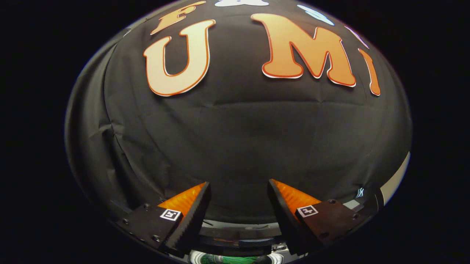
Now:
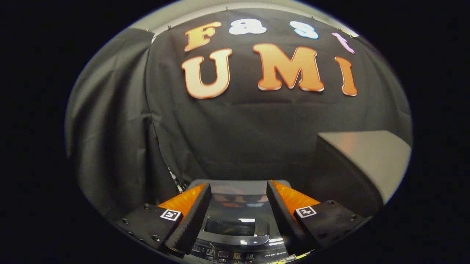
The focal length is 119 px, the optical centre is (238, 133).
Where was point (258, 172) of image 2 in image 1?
[258, 195]
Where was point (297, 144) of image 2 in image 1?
[314, 162]
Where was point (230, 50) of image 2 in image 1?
[212, 21]
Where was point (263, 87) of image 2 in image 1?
[271, 73]
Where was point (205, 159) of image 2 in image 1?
[187, 179]
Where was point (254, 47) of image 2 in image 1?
[252, 16]
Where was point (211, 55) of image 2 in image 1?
[183, 31]
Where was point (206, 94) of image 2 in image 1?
[174, 88]
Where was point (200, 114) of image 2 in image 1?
[169, 120]
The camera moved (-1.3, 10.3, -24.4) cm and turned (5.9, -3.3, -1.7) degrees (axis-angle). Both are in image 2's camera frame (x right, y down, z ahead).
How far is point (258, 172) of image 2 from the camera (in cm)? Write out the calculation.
Same point in image 1: (258, 195)
Lens distortion: too large to triangulate
Depth: about 65.9 cm
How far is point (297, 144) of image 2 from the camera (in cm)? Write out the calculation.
Same point in image 1: (314, 162)
Lens distortion: too large to triangulate
Depth: about 57.3 cm
